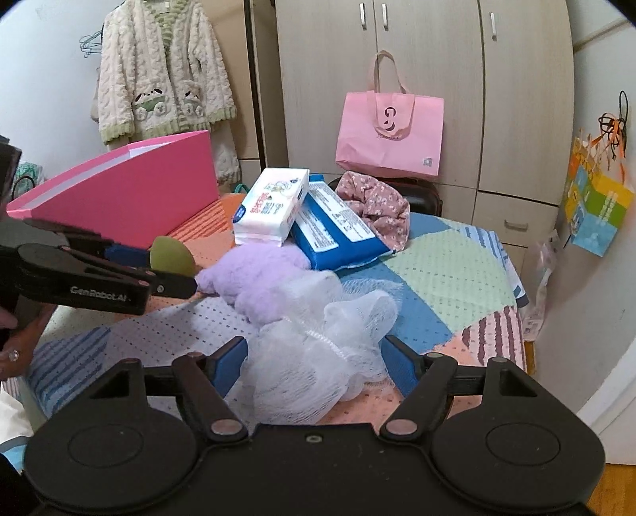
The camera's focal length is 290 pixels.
whether the spot at pixel (270,307) is farther from the viewer than the spot at pixel (357,260)
True or false? False
Need depth of the spot at pixel (159,258) from the camera. Approximately 8.6 inches
Has the spot at pixel (283,296) got more than 3 inches of space between it and the camera? True or false? True
Can you tell how far the spot at pixel (209,84) is from the camera? Approximately 36.0 inches
Between the spot at pixel (59,287) and the spot at pixel (357,260), how far is it? Approximately 8.2 inches
